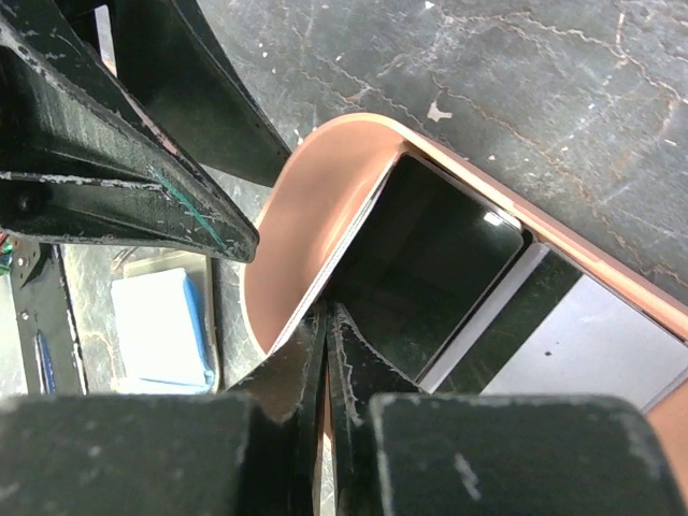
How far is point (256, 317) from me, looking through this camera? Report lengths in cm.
18.8 cm

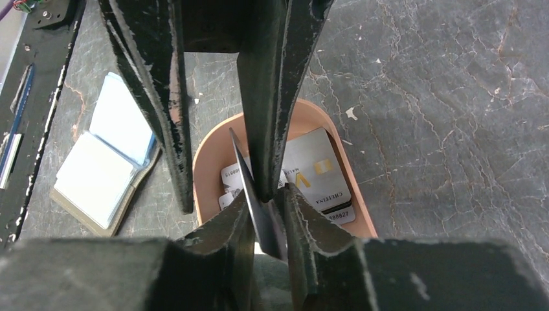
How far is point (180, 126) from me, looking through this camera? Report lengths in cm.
9.4 cm

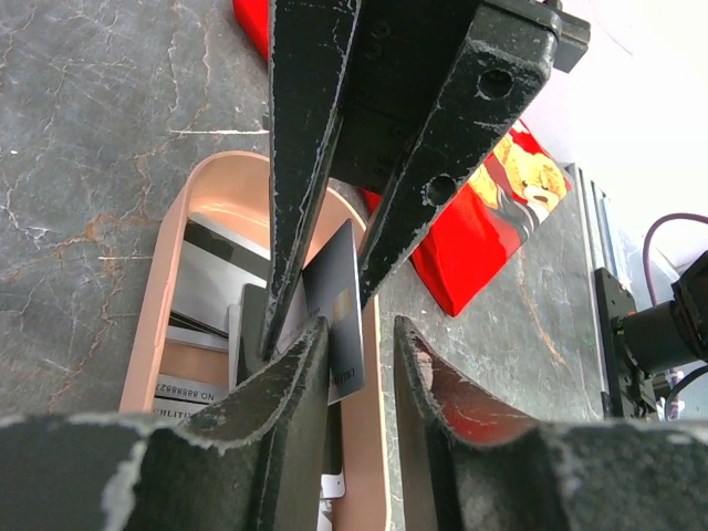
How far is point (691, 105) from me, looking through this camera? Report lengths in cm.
60.1 cm

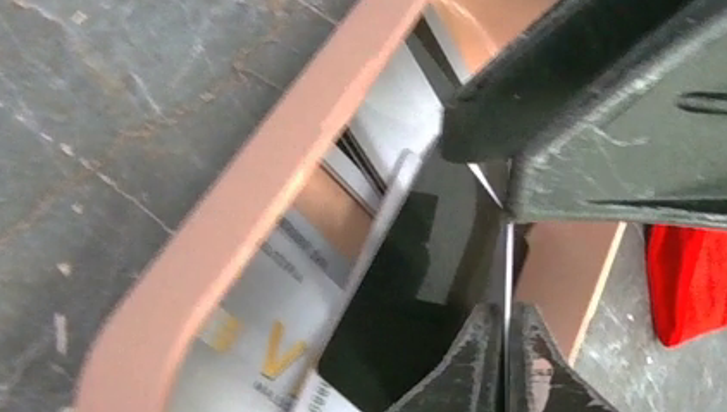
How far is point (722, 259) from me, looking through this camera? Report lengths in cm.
34.1 cm

